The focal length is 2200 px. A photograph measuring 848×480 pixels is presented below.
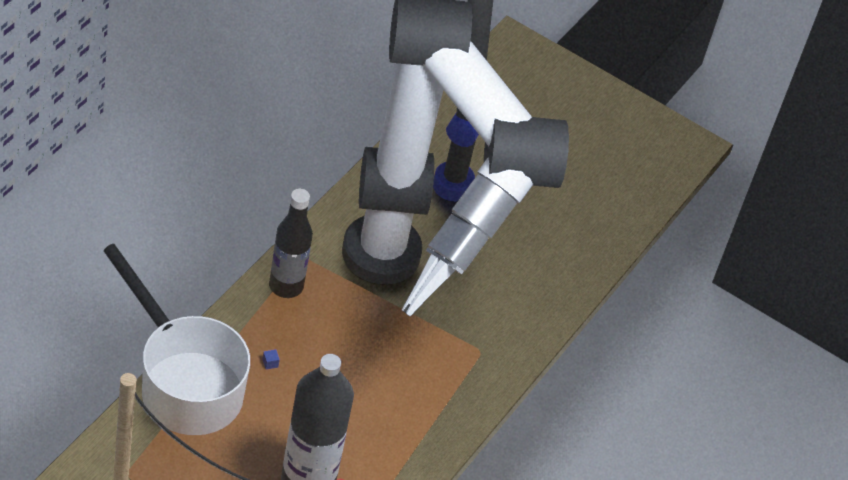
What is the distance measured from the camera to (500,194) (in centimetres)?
331.6

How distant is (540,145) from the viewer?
330.7 centimetres

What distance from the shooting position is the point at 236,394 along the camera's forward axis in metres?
3.490

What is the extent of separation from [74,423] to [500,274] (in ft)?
3.851

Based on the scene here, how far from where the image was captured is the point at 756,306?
503.3 centimetres

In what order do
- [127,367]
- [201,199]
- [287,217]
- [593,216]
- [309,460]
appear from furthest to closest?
[201,199], [127,367], [593,216], [287,217], [309,460]

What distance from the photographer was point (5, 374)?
4.620 m

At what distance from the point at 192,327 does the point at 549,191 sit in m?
0.763

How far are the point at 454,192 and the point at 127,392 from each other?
3.082 ft

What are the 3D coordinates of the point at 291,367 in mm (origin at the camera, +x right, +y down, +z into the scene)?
(-219, 211, 3636)

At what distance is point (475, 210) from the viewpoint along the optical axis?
331.4 cm

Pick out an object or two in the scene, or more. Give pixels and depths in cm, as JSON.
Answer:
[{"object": "bottle", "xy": [318, 423], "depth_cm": 330.9}]

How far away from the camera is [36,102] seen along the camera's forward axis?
4821 mm

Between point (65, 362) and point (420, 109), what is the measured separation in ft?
4.908

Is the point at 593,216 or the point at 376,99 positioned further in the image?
the point at 376,99

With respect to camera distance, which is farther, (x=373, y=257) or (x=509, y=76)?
(x=509, y=76)

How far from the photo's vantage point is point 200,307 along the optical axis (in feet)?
15.783

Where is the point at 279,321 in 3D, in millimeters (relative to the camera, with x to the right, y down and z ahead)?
(-243, 137, 3694)
